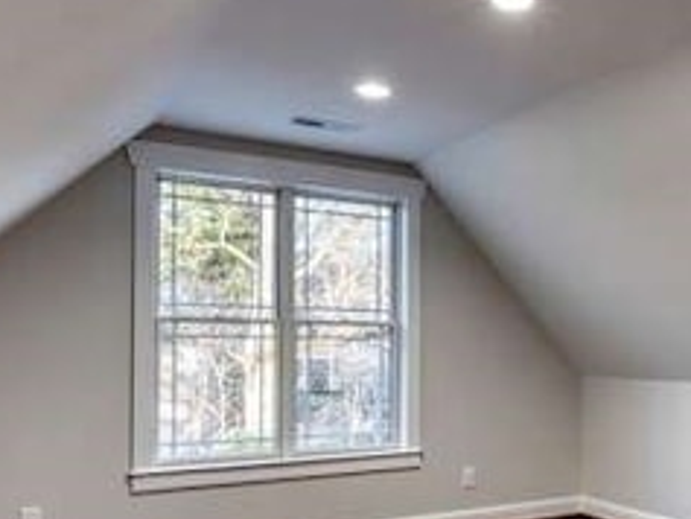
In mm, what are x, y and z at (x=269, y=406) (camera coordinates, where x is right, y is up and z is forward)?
(-372, -805, 4983)

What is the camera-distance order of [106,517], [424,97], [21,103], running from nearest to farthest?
[21,103] < [424,97] < [106,517]

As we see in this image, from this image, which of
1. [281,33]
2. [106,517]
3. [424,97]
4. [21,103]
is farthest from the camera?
[106,517]

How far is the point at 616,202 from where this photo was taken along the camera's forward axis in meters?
3.93

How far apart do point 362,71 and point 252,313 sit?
5.91 feet

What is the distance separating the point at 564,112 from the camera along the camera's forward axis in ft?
12.1

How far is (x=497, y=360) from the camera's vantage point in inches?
213

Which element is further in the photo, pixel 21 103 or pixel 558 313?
pixel 558 313

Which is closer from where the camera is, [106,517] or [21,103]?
[21,103]

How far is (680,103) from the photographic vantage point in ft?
10.4

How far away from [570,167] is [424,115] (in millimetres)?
704

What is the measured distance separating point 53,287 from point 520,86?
2.41 m

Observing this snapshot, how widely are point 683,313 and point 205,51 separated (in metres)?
2.45

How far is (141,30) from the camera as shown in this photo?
252 cm

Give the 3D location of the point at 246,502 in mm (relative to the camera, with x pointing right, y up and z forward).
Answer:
(-485, -1284, 4815)

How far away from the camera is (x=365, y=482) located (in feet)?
16.6

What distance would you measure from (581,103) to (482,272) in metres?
1.99

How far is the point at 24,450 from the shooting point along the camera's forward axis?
14.7 ft

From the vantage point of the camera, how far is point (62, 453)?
4.54 metres

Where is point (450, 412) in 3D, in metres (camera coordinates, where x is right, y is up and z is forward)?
(0.64, -0.92, 5.28)

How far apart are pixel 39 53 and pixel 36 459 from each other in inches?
113

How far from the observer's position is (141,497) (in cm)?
463

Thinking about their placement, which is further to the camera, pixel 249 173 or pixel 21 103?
pixel 249 173
